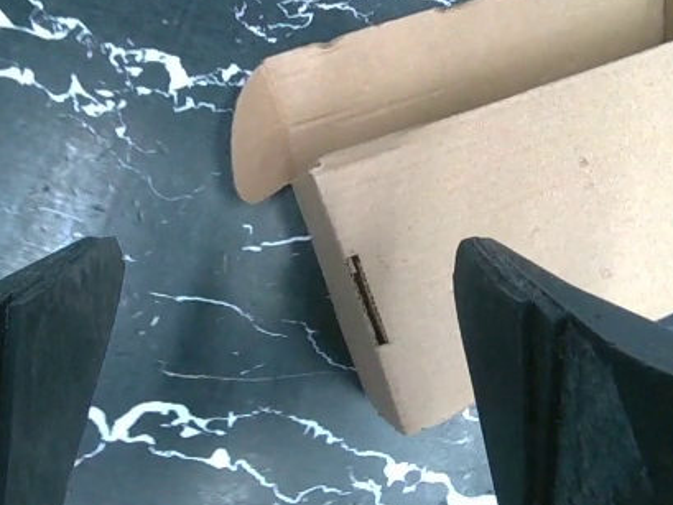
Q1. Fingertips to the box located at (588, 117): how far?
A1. 13.0 centimeters

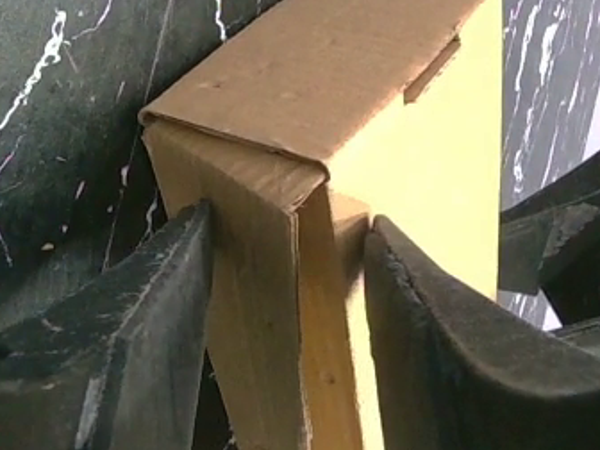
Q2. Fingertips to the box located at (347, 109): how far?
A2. 2.9 centimeters

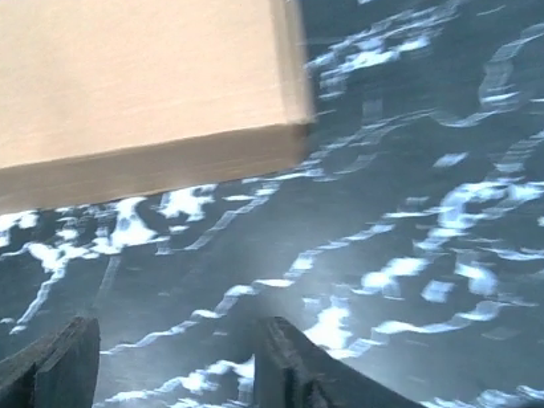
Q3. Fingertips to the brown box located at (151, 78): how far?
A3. 14.3 centimeters

